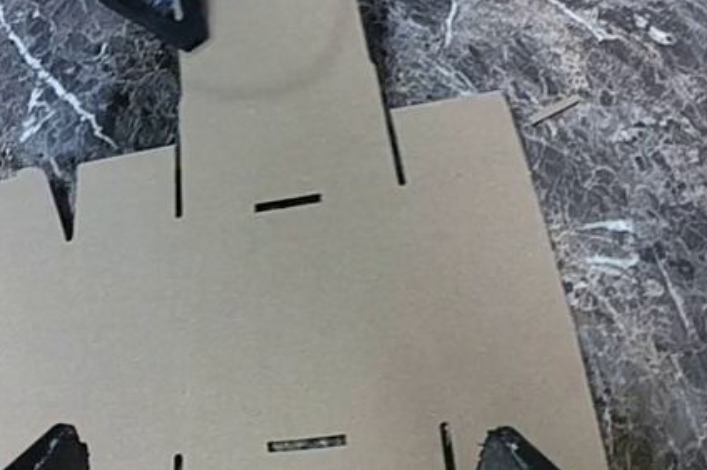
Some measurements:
Operator: For alignment with the cardboard at (x=244, y=327), would you move the gripper left or right?
A) right B) left
Robot: B
Operator: Depth estimate for the cardboard at (x=244, y=327), please.
A) 25 millimetres B) 53 millimetres C) 111 millimetres D) 232 millimetres
Robot: D
Operator: how far from the slit at (x=295, y=202) are the gripper tips right now
A) 171 millimetres B) 114 millimetres
Robot: A
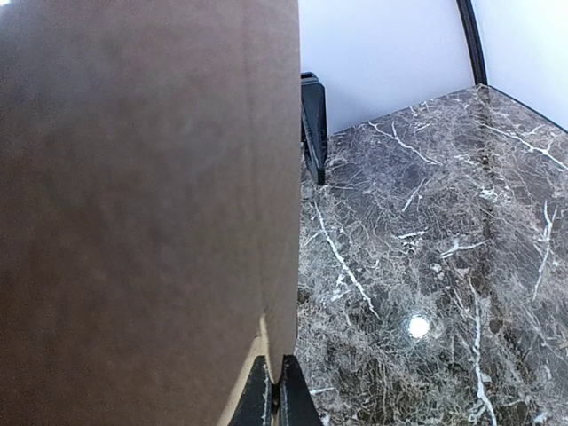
Operator: For alignment with the small bright glare at (x=419, y=326), would you move the gripper left or right?
A) right B) left
Robot: A
Operator: Depth estimate for the small bright glare at (x=419, y=326), please.
A) 502 millimetres B) 178 millimetres C) 299 millimetres D) 106 millimetres
Robot: C
